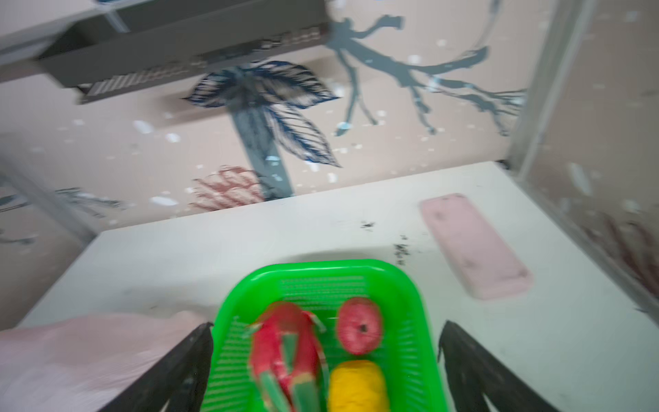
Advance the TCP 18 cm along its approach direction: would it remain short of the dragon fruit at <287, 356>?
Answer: No
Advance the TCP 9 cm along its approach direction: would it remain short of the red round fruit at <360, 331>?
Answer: Yes
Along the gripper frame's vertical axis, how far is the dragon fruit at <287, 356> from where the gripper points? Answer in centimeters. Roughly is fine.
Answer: 18 cm down
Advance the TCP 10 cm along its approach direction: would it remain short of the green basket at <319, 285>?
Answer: Yes
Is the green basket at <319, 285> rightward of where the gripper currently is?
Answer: No
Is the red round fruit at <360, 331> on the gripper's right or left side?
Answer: Right
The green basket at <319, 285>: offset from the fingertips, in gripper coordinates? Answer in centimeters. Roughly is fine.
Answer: 1 cm to the left, 17 cm down, 20 cm forward
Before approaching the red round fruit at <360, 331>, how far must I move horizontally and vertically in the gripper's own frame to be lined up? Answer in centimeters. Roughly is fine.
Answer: 4 cm to the right, 18 cm down
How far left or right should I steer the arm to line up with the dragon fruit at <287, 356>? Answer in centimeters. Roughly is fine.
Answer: 5 cm to the left
